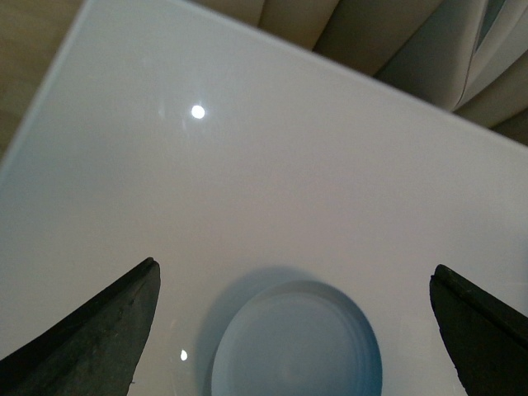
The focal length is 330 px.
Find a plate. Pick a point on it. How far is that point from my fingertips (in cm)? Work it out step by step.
Where the fingertips would meet: at (292, 272), depth ≈ 10.2 cm
Plate: at (299, 340), depth ≈ 37.2 cm
Forward = object depth - fingertip depth = 37.2 - 10.2 = 27.0 cm
Right of the fingertips ≈ 3.2 cm
Down from the fingertips ≈ 13.5 cm
Total distance = √(forward² + right² + down²) = √(27.0² + 3.2² + 13.5²) = 30.4 cm
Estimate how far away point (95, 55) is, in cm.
39.6
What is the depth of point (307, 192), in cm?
43.6
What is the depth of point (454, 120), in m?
0.566
